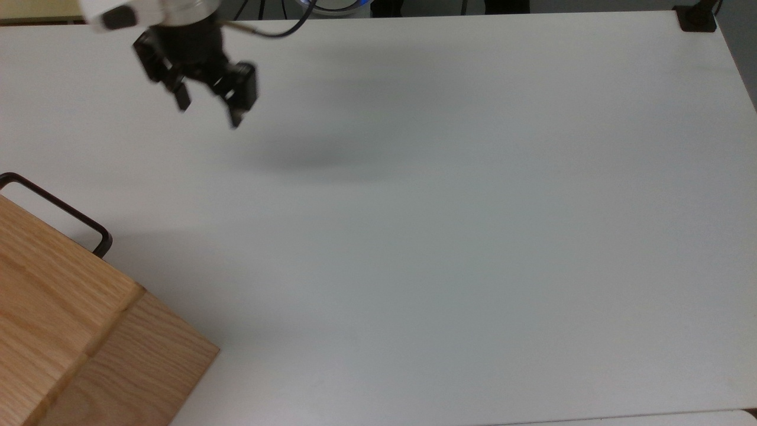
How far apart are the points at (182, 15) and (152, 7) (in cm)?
2.7
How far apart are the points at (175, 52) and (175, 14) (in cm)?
5.6
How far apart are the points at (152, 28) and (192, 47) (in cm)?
4.0
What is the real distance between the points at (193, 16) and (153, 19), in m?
0.04
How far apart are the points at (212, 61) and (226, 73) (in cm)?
4.7
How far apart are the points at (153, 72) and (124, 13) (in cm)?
14.9
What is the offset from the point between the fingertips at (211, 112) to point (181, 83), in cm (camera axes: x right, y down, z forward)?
-2.9, -3.1, -2.6
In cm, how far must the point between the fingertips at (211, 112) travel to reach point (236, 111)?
5.2
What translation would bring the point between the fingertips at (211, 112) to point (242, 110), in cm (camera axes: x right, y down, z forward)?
4.7, 0.3, -2.6
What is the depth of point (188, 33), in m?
0.53
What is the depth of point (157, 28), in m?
0.53
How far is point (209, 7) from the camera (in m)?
0.52
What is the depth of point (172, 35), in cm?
52.7
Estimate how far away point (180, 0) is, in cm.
49.0
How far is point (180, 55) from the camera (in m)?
0.55
